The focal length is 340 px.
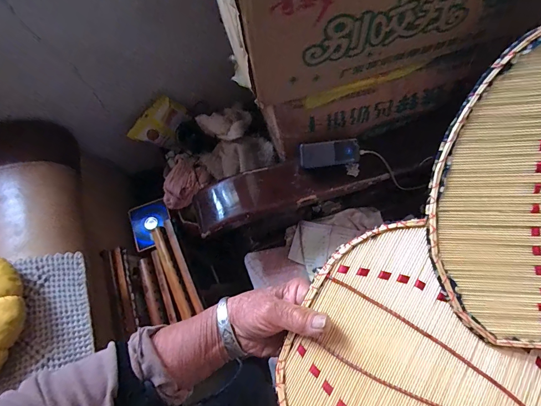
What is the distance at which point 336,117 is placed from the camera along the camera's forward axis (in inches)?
28.15

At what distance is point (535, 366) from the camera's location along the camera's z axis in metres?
0.267

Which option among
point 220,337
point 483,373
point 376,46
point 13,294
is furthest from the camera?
point 13,294

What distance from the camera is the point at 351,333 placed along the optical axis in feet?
0.928

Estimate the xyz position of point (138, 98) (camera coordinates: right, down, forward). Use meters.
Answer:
(-0.392, -0.309, 1.043)

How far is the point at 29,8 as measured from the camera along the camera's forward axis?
2.467 ft

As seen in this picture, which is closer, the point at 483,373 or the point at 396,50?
the point at 483,373

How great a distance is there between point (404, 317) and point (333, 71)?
1.472 ft

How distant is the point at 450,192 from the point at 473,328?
0.372ft

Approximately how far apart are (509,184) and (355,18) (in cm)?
34.5

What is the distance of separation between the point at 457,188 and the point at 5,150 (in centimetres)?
122.2

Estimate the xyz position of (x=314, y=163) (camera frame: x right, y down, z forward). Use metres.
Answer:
(0.095, -0.083, 0.721)

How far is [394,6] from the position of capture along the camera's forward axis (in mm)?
484

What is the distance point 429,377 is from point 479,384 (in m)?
0.041

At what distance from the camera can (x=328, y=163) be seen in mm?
731

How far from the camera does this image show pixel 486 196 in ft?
0.873

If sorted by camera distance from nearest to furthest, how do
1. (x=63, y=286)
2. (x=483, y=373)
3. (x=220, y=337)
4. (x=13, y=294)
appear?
(x=483, y=373)
(x=220, y=337)
(x=13, y=294)
(x=63, y=286)

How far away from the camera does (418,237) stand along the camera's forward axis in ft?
0.951

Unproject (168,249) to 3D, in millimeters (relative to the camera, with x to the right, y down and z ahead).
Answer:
(-293, 136, 979)

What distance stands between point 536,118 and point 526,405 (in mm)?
235

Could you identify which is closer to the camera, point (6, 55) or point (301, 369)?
point (301, 369)

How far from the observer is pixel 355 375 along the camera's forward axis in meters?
0.272

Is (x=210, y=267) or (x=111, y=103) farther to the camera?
(x=210, y=267)
